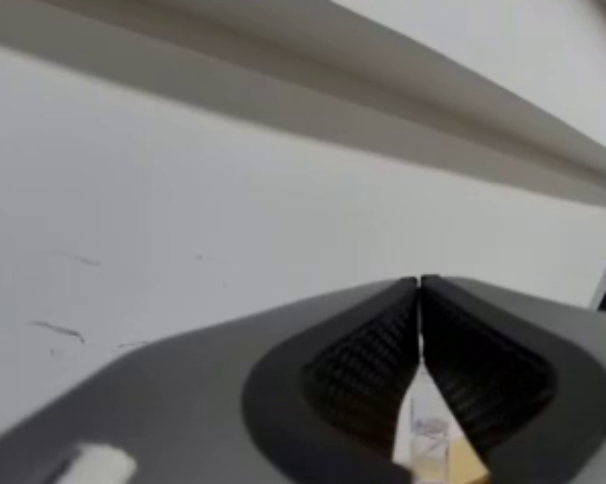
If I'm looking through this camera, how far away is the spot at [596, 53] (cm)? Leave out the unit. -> 78.8
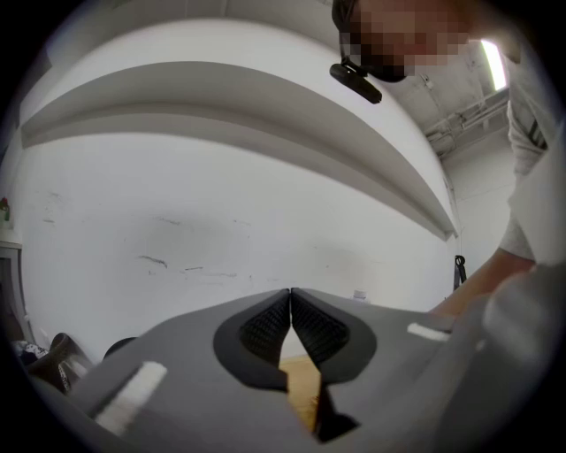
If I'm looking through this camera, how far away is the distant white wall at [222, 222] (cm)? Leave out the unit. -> 30.2
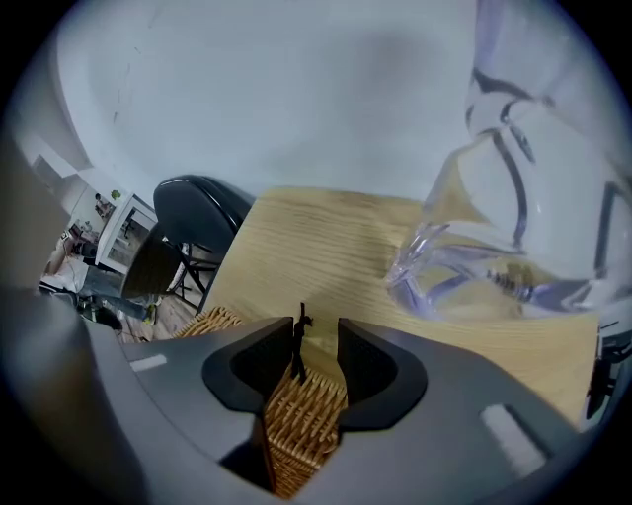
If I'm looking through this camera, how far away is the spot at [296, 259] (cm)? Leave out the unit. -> 14.2
